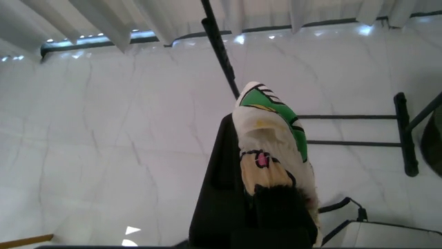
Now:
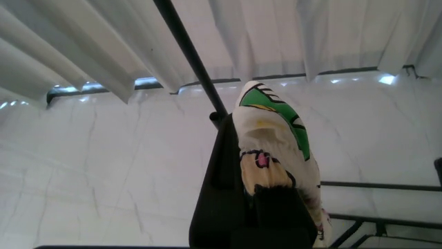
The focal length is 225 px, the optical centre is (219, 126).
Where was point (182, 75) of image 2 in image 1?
[176, 28]
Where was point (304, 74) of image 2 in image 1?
[290, 26]
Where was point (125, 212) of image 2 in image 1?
[123, 149]
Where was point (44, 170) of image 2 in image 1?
[43, 118]
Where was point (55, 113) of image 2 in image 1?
[50, 67]
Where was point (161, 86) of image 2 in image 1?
[155, 39]
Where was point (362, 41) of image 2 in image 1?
out of view
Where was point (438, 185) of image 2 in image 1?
[395, 114]
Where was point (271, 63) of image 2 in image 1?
[260, 15]
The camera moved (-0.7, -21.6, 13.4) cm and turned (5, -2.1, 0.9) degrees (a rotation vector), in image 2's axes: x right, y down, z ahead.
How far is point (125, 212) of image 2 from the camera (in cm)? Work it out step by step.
Match in image 1: (123, 149)
Lens distortion: small
With the camera's turn undone = (123, 149) rotated by (-5, 2.1, -0.9) degrees = (132, 170)
Disparity in y = 170 - 212 = -42 px
Pixels from centre = 170 - 126 = 44 px
Depth = (focal length * move down - pixels from centre * move ahead) / disparity = (225 * (-21.6) - 44 * 13.4) / (-42) = (-4860 - 589.6) / (-42) = -5449.6 / (-42) = 129.8 cm
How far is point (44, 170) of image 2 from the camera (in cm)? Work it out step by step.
Match in image 1: (43, 118)
Lens distortion: small
With the camera's turn undone = (43, 118) rotated by (-5, 2.1, -0.9) degrees = (56, 140)
Disparity in y = 140 - 170 = -30 px
Pixels from centre = 140 - 126 = 14 px
Depth = (focal length * move down - pixels from centre * move ahead) / disparity = (225 * (-21.6) - 14 * 13.4) / (-30) = (-4860 - 187.6) / (-30) = -5047.6 / (-30) = 168.3 cm
